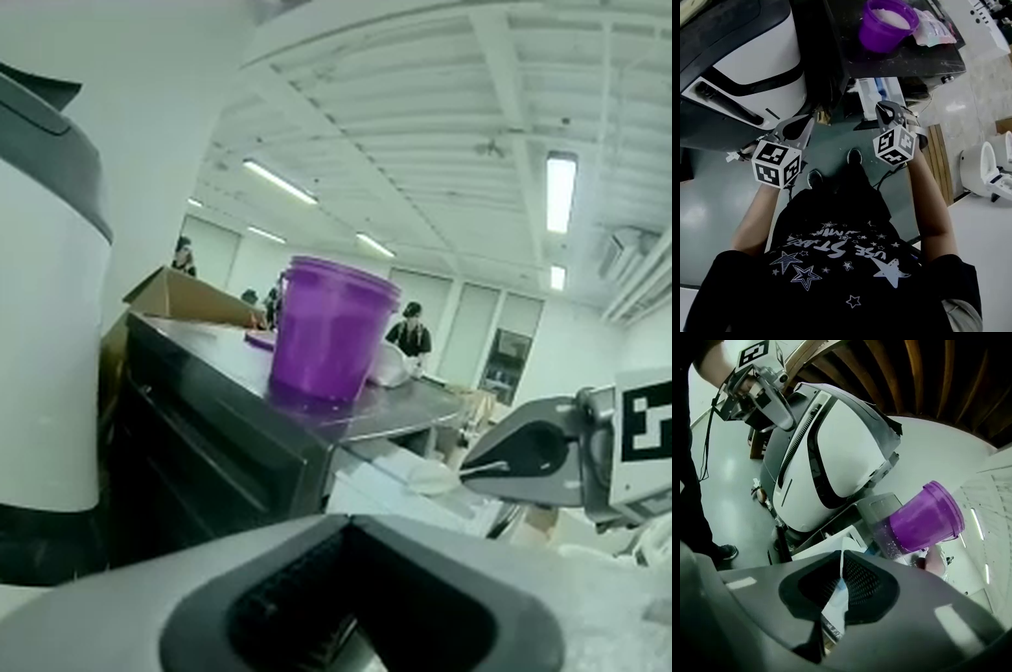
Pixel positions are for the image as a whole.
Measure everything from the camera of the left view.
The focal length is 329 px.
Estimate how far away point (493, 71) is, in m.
1.316
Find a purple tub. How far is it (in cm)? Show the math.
Location: (331, 331)
Edges: (278, 324), (377, 343)
Size in pixels = √((377 − 278)² + (343 − 324)²) = 101 px
Physical size ≈ 13.2 cm
Distance = focal length × physical size ÷ size in pixels = 329 × 13.2 ÷ 101 = 43.0 cm
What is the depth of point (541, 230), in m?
3.027
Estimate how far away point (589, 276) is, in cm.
378.7
